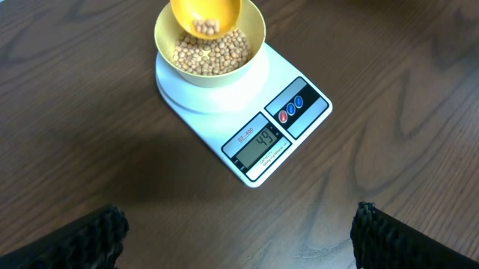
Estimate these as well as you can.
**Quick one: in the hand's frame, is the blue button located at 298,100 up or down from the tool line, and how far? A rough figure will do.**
It's 23 millimetres down in the gripper's frame.

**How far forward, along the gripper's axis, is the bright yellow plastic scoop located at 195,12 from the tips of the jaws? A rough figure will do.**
Still 225 millimetres.

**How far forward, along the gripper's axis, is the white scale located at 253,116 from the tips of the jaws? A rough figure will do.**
Still 203 millimetres.

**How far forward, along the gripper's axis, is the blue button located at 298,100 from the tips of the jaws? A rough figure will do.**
Still 222 millimetres.

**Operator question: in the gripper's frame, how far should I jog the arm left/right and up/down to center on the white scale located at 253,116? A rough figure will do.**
It's 15 millimetres right and 38 millimetres down.

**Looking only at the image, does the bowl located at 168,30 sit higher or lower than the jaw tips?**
In the image, the bowl located at 168,30 appears higher than the jaw tips.

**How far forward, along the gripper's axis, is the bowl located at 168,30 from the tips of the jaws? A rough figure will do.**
Still 233 millimetres.

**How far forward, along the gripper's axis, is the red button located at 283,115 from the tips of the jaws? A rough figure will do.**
Still 208 millimetres.

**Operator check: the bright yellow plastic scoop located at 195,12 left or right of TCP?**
Left, that's it.

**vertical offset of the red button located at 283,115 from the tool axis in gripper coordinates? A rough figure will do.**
Go 38 millimetres down.

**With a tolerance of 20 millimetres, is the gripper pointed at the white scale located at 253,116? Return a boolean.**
False

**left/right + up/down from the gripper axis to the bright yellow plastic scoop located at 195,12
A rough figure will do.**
You'd move 49 millimetres left and 76 millimetres up.

